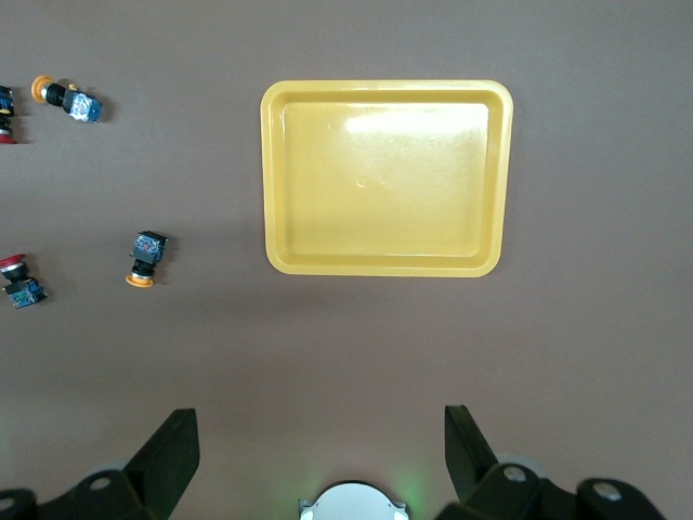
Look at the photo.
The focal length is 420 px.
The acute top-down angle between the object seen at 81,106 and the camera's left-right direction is 24°.
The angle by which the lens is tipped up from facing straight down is 14°.
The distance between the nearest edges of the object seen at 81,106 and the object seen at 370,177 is 0.234 m.
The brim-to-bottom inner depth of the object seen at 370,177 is 0.026 m.
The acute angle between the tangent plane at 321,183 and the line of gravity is 90°.
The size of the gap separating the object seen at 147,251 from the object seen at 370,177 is 0.153 m.
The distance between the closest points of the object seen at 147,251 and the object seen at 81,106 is 0.164 m.
